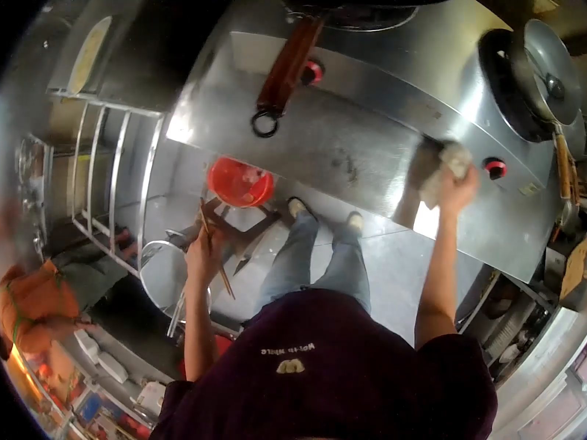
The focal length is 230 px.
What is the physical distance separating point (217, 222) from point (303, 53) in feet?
2.66

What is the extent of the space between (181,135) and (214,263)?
1.133ft

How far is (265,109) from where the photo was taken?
0.19 m

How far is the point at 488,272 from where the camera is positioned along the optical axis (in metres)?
1.27

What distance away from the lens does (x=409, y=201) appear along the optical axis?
480 millimetres

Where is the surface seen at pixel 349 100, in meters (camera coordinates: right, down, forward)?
(0.117, -0.263, 0.436)

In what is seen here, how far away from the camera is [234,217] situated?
1.34 metres

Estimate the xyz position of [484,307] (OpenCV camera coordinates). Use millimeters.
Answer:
(1358, 650, 1099)

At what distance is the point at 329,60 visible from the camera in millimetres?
410

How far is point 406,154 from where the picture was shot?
0.44 metres

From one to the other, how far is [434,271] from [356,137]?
1.072 feet

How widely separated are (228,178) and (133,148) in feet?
3.86

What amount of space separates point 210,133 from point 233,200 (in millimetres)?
560

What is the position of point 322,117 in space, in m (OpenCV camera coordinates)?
(0.060, -0.228, 0.462)

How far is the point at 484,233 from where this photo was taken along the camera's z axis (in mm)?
457

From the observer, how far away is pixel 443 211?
0.37 meters

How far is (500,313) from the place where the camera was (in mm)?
1055
